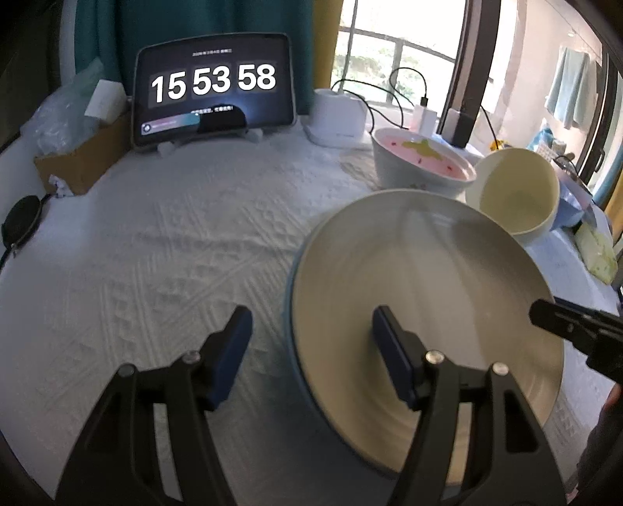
measured depth of the table seen at [156, 241] - 165 mm
camera-nearest of the large plate seen at [448, 273] and point [117, 325] - point [117, 325]
far object point [417, 244] vs point [257, 210] - point [257, 210]
farther from camera (point [391, 58] vs point [442, 315]) - point [391, 58]
camera-to-point [283, 99] distance - 304 mm
viewer distance to point [241, 303] - 142 mm
